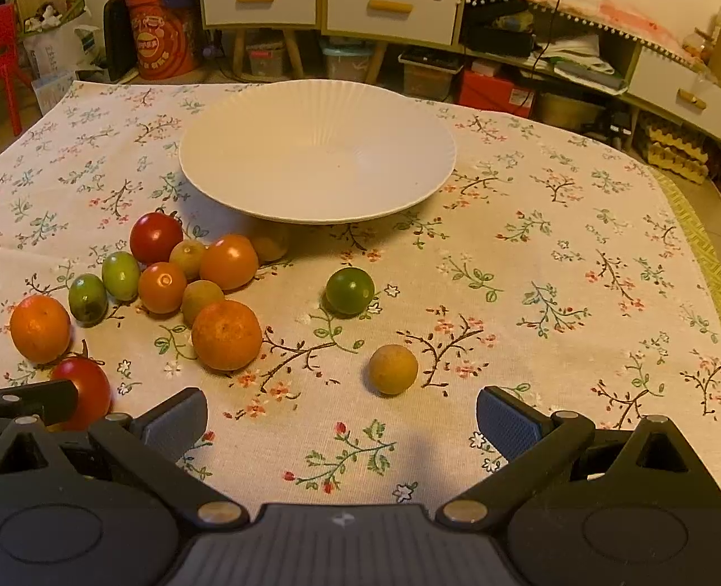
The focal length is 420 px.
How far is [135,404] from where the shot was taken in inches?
7.79

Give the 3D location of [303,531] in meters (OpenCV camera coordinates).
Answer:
(-0.007, 0.032, 0.050)

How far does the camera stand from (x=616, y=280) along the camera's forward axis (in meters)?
0.267

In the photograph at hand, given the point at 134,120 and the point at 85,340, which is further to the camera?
the point at 134,120

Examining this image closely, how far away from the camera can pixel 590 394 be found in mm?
210

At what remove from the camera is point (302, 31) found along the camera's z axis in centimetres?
108.7

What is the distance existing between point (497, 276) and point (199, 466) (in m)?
0.211

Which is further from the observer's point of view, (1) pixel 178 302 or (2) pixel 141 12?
(2) pixel 141 12

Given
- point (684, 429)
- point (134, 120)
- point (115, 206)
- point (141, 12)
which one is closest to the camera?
point (684, 429)

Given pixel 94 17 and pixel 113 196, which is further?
pixel 94 17

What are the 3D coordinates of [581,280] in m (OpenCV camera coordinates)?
(0.156, -0.008, 0.264)

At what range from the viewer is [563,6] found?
2.707 ft

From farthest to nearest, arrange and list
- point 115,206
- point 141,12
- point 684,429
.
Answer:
1. point 141,12
2. point 115,206
3. point 684,429

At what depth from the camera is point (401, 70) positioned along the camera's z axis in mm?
1160

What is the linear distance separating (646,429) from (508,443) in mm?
44

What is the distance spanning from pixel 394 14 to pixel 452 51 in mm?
206

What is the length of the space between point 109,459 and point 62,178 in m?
0.379

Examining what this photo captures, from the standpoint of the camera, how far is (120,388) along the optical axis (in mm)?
203

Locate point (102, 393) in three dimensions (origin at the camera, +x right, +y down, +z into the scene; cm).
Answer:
(-13.1, 5.1, 17.9)

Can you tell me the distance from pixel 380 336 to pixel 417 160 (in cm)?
14.9

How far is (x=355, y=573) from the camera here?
0.042m

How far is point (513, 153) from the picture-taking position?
0.365 meters

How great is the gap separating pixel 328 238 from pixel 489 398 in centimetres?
17.9
